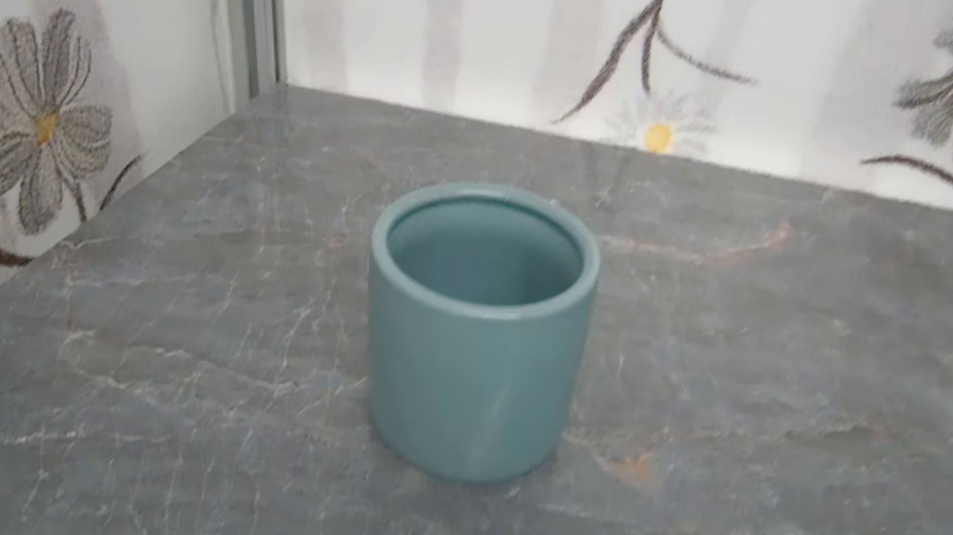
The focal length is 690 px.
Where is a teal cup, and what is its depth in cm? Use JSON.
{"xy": [480, 337], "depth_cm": 19.8}
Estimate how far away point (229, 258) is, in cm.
35.1
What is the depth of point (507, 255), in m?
0.257
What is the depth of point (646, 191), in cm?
43.0
